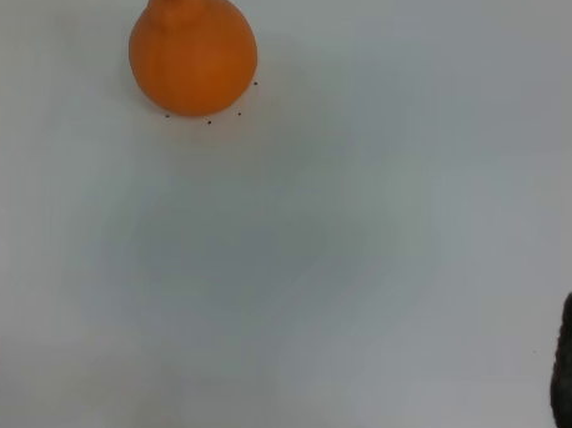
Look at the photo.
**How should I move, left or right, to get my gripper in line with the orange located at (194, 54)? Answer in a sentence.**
For alignment with the orange located at (194, 54), the direction of travel is left.

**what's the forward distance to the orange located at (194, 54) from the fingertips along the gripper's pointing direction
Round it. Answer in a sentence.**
Moving straight along its axis, the tool tip reaches the level of the orange located at (194, 54) after 0.34 m.

